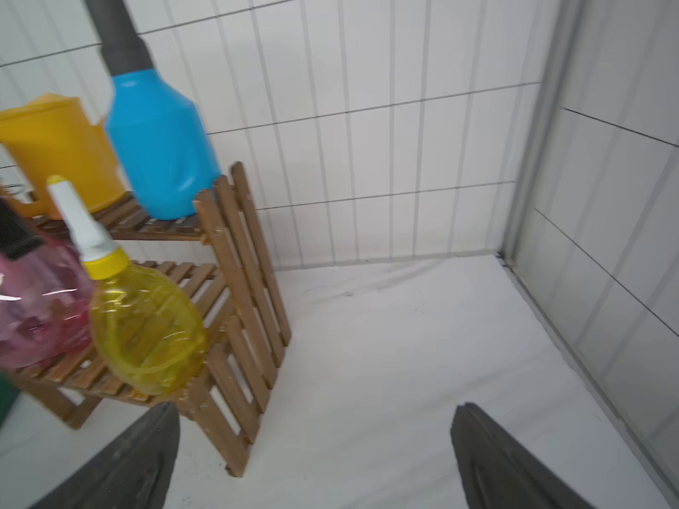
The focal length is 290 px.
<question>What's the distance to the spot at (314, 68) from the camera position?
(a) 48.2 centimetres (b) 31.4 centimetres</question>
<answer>(a) 48.2 centimetres</answer>
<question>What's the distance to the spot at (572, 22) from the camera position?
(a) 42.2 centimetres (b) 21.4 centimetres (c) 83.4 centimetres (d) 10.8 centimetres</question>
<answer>(a) 42.2 centimetres</answer>
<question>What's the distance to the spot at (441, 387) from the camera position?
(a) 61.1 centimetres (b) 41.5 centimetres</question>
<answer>(b) 41.5 centimetres</answer>
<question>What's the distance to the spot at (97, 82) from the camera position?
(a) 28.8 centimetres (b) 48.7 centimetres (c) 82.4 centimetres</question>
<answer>(b) 48.7 centimetres</answer>
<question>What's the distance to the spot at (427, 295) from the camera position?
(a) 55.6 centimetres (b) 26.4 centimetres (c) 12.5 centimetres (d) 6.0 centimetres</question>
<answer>(a) 55.6 centimetres</answer>
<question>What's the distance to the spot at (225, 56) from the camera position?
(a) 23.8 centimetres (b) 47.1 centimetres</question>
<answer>(b) 47.1 centimetres</answer>
